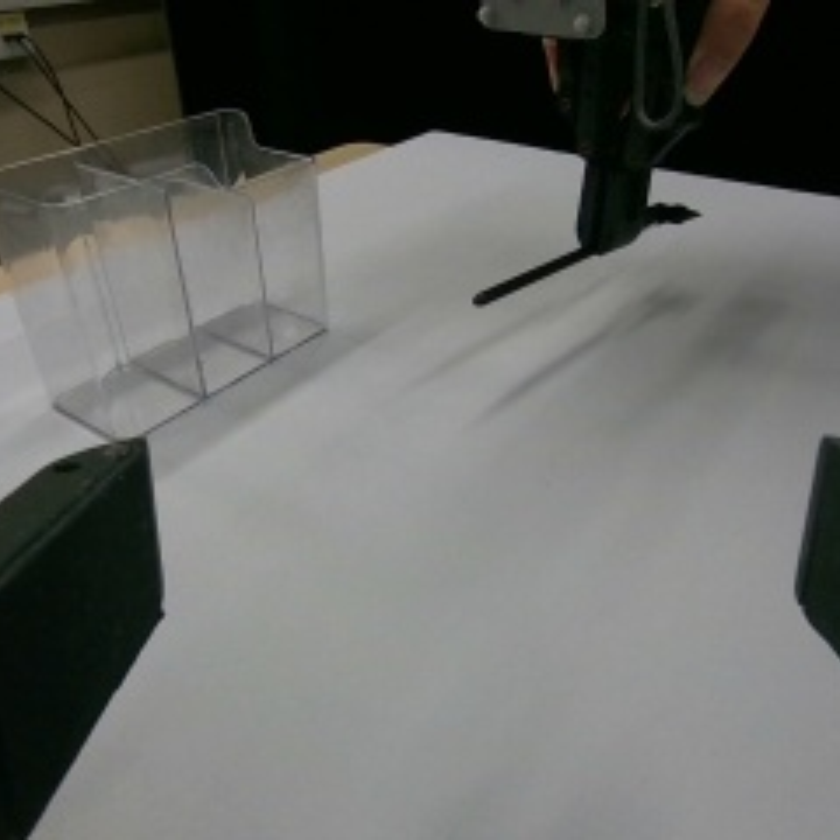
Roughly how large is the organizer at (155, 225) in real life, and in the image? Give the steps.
Physical span ~ 13.0 cm
Edges: (21, 314), (319, 233)
Span in pixels = sqrt((319 - 21)**2 + (314 - 233)**2) = 309 px
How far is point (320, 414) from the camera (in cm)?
32.5
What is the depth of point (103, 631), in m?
0.080
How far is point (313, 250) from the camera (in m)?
0.357
